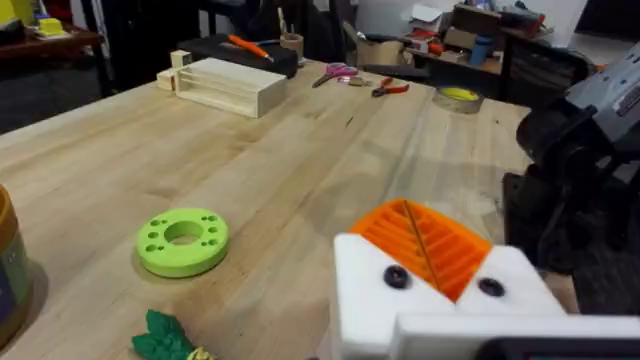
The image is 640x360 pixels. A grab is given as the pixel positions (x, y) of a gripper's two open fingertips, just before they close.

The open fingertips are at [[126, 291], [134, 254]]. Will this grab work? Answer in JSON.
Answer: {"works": false, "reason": "finger_hits_object"}

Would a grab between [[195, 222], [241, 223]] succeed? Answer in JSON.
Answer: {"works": false, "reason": "finger_hits_object"}

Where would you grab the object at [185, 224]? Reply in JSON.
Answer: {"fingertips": [[187, 243], [236, 245]]}

